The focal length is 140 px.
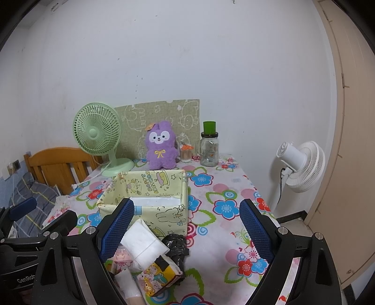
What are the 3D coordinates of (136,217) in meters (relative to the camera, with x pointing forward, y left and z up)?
(0.264, 0.101, -0.116)

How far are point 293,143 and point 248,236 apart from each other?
0.752 meters

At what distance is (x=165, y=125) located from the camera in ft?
2.116

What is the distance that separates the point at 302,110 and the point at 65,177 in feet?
5.354

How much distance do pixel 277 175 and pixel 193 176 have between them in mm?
623

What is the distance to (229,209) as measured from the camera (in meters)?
0.369

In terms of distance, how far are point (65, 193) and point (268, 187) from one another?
58.61 inches

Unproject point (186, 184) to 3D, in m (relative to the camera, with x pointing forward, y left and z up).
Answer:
(0.341, 0.001, -0.057)

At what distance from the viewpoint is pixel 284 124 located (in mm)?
678

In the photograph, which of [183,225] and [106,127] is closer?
[183,225]

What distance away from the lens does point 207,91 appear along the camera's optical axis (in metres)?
0.620

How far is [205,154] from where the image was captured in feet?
1.959

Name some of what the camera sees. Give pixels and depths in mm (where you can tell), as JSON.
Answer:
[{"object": "white folded pouch", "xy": [143, 243], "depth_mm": 226}, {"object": "black crumpled bag", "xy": [175, 245], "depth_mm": 240}, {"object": "cartoon tissue pack", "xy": [159, 276], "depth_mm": 172}, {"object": "yellow cartoon-print box", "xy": [163, 211], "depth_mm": 256}, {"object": "rolled white cloth", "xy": [127, 284]}, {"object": "white floor fan", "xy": [302, 164], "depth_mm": 550}]

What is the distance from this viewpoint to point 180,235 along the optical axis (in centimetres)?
28.3

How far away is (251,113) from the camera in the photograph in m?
0.659

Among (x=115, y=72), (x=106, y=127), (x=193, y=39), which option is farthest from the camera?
(x=115, y=72)

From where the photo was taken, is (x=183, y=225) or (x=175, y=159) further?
(x=175, y=159)

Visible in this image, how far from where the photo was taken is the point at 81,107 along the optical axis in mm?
611
